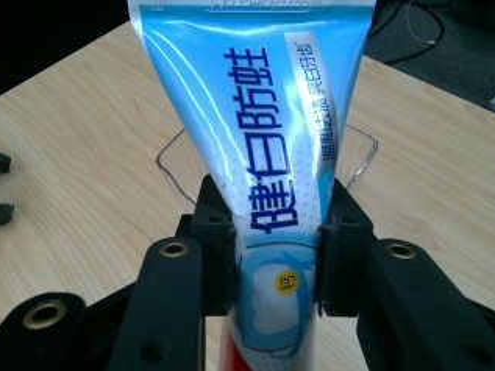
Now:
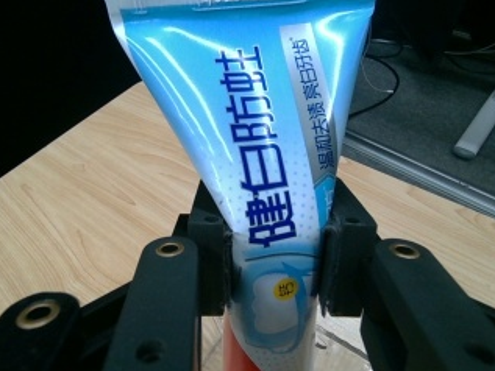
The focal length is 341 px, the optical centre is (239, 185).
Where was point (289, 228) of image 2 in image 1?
moved
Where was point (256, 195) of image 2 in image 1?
moved
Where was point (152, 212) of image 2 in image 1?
hidden
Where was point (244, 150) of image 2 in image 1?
moved
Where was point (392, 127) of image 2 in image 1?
[428, 78]
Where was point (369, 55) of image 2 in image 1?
[417, 3]
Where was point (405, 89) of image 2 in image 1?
[448, 42]
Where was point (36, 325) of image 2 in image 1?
on the gripper
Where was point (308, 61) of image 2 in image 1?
moved
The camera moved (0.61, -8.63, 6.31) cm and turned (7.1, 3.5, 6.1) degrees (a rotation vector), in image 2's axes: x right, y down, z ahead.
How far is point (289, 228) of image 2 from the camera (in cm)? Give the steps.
In image 1: it moved, so can't triangulate
Depth by eye ≈ 8.0 cm
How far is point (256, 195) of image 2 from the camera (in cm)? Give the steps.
In image 1: it moved, so can't triangulate
Depth by eye ≈ 8.0 cm
